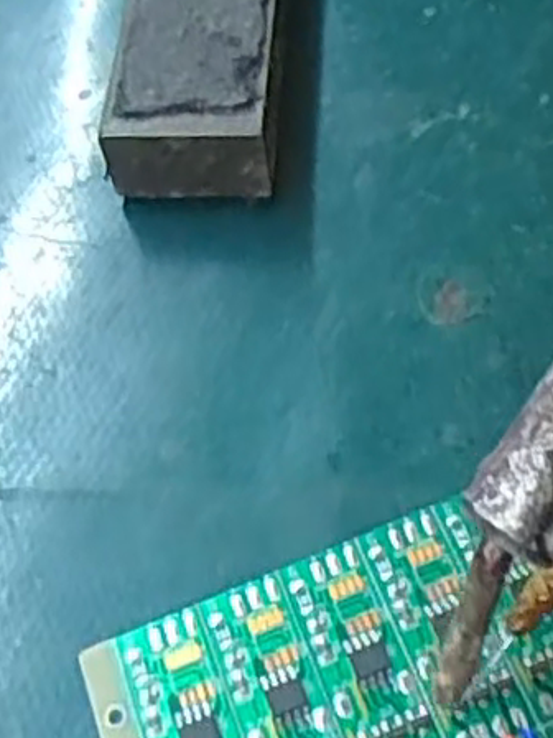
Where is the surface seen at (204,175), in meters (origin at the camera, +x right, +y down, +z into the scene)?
(-0.013, -0.034, 0.185)

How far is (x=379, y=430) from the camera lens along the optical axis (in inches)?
6.52

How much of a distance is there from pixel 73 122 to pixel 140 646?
0.103 metres

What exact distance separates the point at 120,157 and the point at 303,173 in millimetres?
33

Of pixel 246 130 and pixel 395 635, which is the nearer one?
pixel 395 635

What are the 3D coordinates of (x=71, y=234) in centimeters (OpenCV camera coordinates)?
(-3.7, -2.4, 19.1)

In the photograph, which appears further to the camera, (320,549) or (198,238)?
(198,238)

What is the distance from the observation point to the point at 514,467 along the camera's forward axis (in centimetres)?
11.8

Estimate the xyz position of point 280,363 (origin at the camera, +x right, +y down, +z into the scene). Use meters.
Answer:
(0.001, -0.001, 0.174)

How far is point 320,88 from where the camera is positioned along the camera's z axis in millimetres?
203

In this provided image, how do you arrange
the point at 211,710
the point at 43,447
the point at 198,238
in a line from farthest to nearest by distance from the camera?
1. the point at 198,238
2. the point at 43,447
3. the point at 211,710

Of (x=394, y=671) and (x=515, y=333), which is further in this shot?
(x=515, y=333)

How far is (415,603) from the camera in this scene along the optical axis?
0.151 m

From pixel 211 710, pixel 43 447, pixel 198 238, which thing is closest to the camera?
pixel 211 710

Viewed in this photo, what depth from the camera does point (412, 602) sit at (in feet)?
0.495

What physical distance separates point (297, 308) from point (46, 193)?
0.174ft

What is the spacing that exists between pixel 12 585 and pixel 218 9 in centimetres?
10.5

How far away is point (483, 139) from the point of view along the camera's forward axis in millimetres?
195

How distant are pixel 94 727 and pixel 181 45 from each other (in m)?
0.112

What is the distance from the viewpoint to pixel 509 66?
0.203 meters

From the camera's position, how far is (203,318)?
7.07 inches

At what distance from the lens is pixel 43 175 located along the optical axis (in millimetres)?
198
